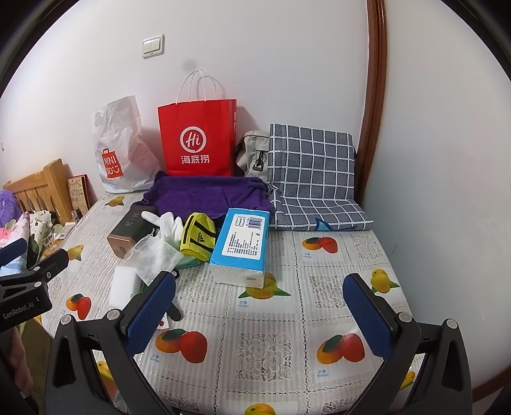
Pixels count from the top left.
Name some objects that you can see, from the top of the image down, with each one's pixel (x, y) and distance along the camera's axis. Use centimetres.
1. red paper bag: [198, 137], 53.8 cm
2. white plastic bag: [125, 163], 48.9 cm
3. checkered seat cushion: [310, 172], 54.3 cm
4. purple towel: [182, 196], 56.3 cm
5. dark brown box: [132, 228], 34.7 cm
6. white glove: [171, 230], 37.4 cm
7. yellow adidas pouch: [199, 236], 38.9 cm
8. white mesh cloth: [151, 255], 31.6 cm
9. blue and white box: [238, 258], 31.5 cm

